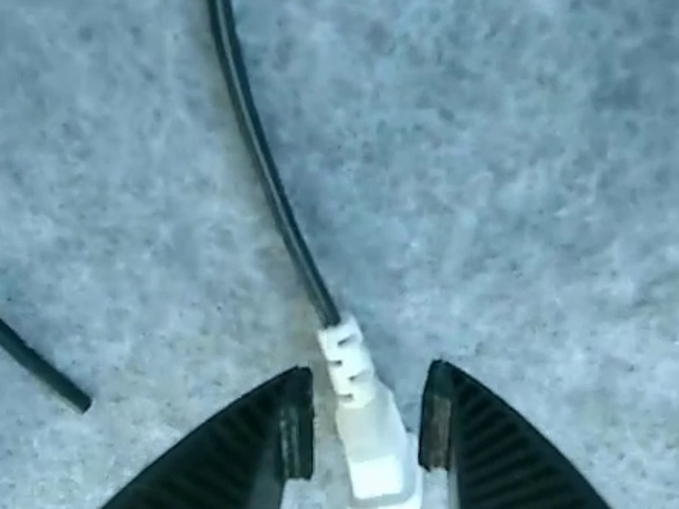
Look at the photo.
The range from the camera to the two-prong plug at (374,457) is 133 mm.
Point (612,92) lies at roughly 109 mm from the camera.
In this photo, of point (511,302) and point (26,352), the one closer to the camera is point (511,302).
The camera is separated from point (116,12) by 115 mm.
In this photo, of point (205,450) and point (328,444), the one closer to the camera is point (205,450).
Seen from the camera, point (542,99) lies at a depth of 111 mm.
